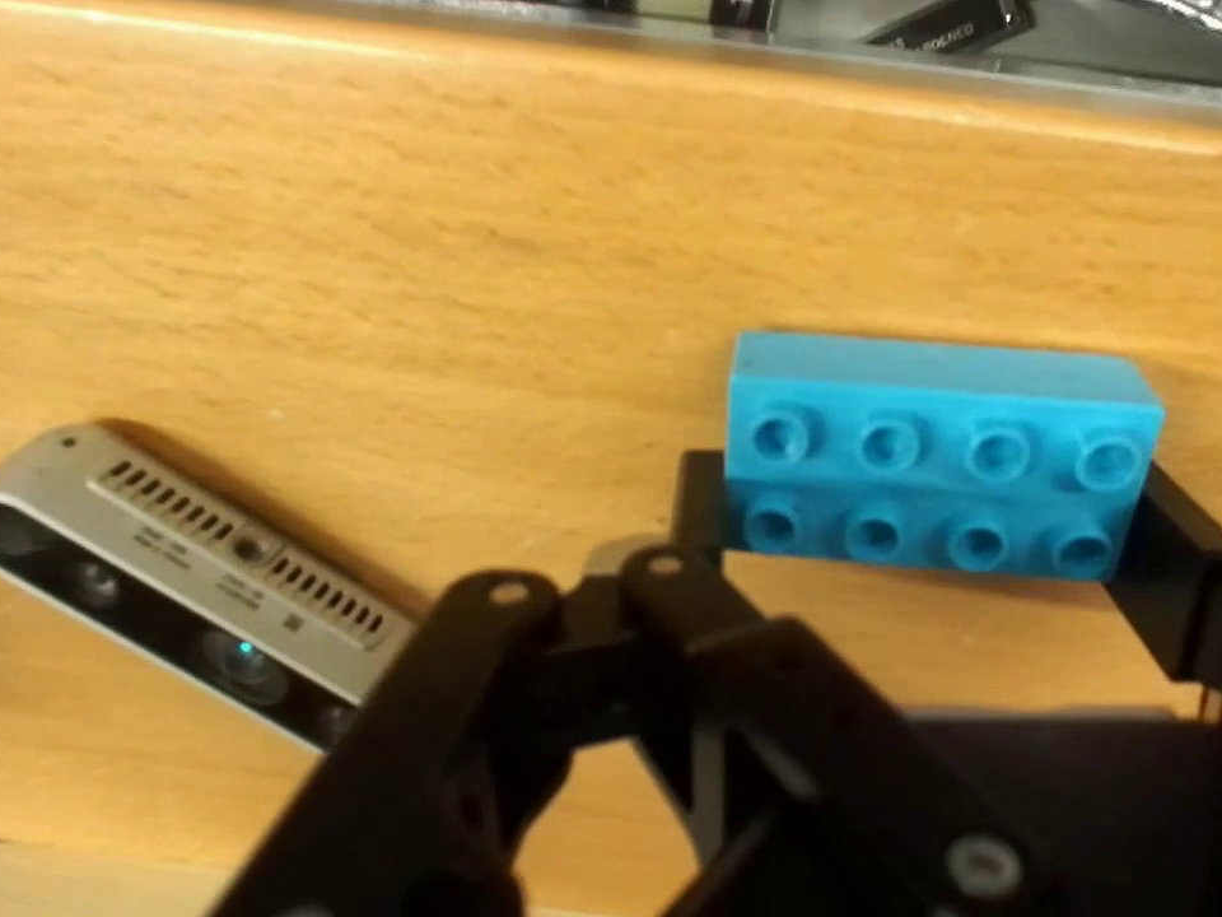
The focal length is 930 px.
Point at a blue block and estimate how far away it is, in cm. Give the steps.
Pixel: (941, 452)
Endpoints: (725, 440), (1147, 472)
Apparent span = √((1147 − 725)² + (472 − 440)²) = 423 px
Real span ≈ 6.6 cm
Depth = focal length × real span ÷ apparent span = 930 × 6.6 ÷ 423 = 14.5 cm
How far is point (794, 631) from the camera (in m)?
0.099
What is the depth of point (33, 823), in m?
0.259
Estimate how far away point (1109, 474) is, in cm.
14.7
